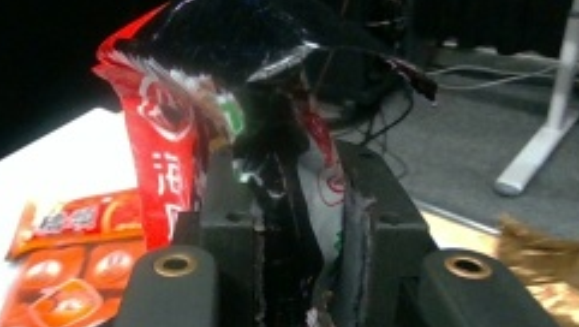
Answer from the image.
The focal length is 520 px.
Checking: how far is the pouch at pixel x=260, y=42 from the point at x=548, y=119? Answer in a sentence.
Taking depth into account, the pouch at pixel x=260, y=42 and the point at x=548, y=119 are 178.6 cm apart.

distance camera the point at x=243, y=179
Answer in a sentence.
From the lens, the point at x=243, y=179 is about 9.0 cm away.

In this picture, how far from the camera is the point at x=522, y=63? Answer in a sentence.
The point at x=522, y=63 lies at roughly 211.6 cm from the camera.

